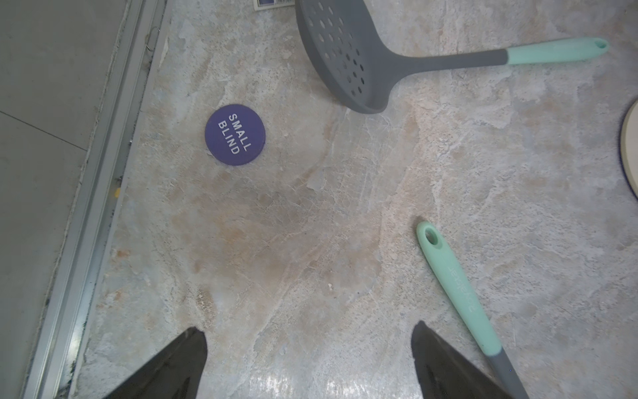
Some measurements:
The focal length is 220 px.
Given the gripper's current pointing direction, how far ahead of the fingertips is the purple disc at (235, 134)?
Approx. 0.12 metres

Please check if the fingers are aligned to the purple disc at (235, 134) within 0.04 metres.
No

